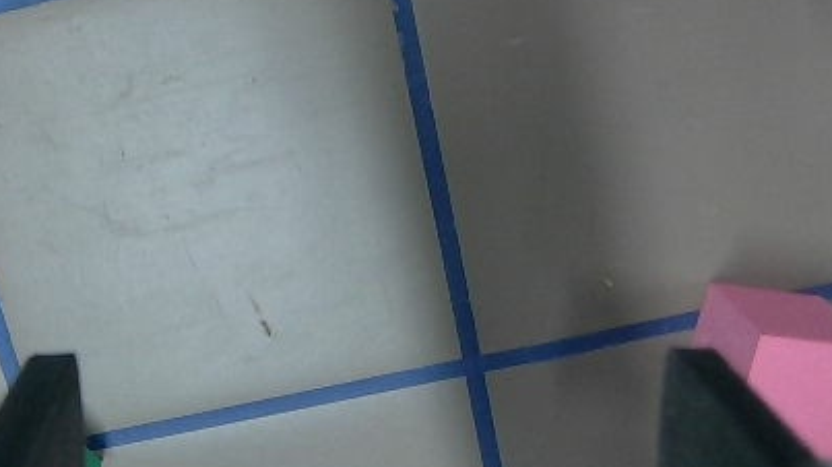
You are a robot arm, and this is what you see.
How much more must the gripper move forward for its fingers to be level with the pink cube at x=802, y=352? Something like 26.3 centimetres.
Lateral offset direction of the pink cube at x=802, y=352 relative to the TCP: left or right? The pink cube at x=802, y=352? right.
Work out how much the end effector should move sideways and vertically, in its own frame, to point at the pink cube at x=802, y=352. Move 20.9 centimetres right and 11.7 centimetres down.
